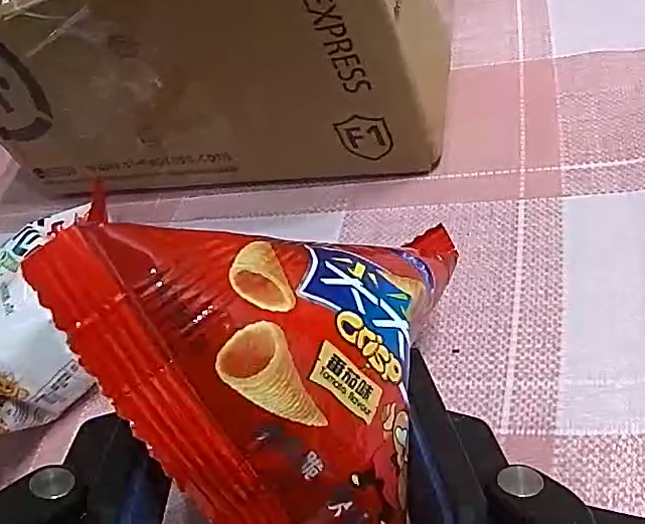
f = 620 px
[request] What's the z-distance of the spot at pixel (317, 431) from the camera? [centimeters] Round it. Number only.
[reply] 9
[request] What's the z-distance of the spot at pixel (170, 19) from the camera? [centimeters] Round it. Number only.
[reply] 20
[request] What's the z-distance of the spot at pixel (343, 496) from the camera? [centimeters] Round it. Number only.
[reply] 9
[request] What's the z-distance of the spot at pixel (218, 219) from the camera? [centimeters] Round it. Number only.
[reply] 26
[request] What's the z-distance of the spot at pixel (382, 513) from the camera? [centimeters] Round it. Number only.
[reply] 10
